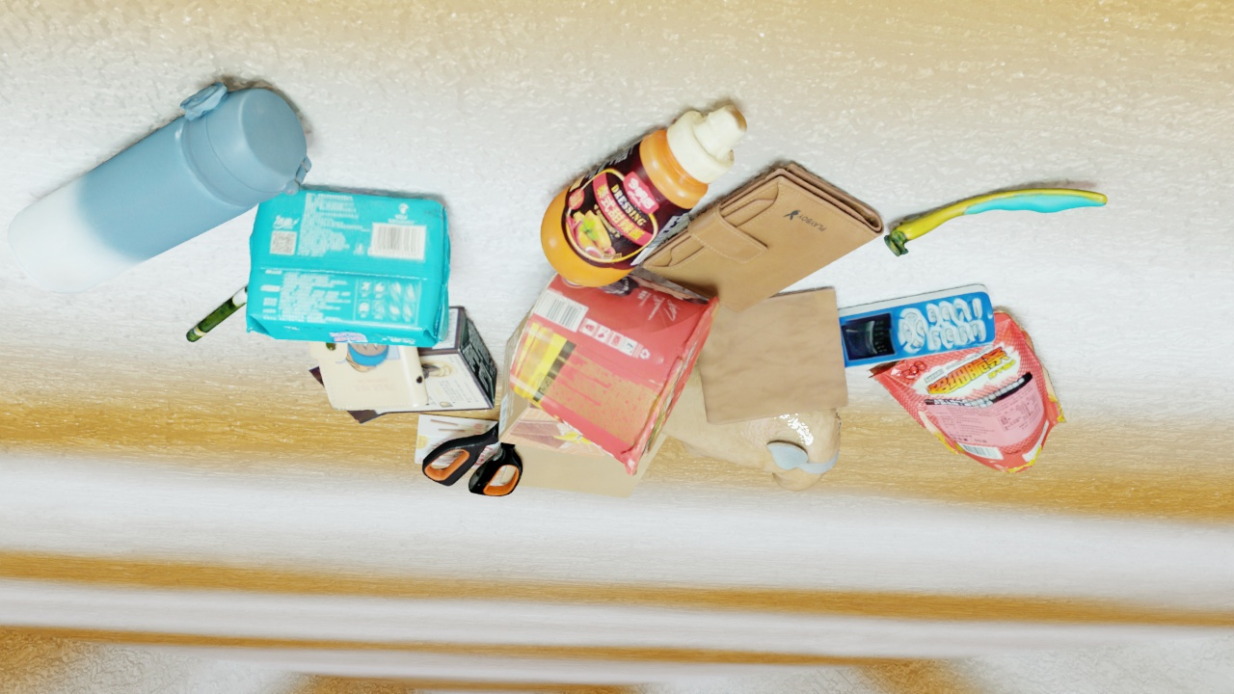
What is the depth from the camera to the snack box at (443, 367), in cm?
75.1
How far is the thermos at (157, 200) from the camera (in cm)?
53.5
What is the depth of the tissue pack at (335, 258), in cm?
57.8
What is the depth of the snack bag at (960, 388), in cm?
78.3
